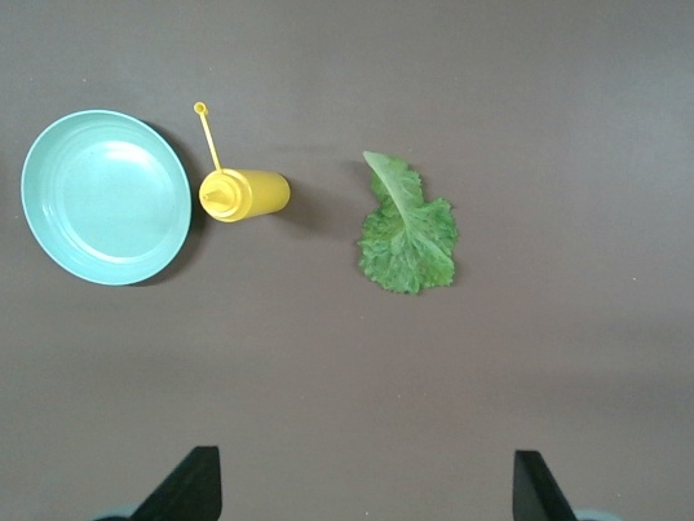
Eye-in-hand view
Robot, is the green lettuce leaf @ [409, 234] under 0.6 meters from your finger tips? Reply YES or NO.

YES.

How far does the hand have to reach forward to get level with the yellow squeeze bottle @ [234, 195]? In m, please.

0.288 meters.

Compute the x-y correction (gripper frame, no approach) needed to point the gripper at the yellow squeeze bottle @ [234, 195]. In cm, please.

Left: 13.6 centimeters and up: 10.0 centimeters.

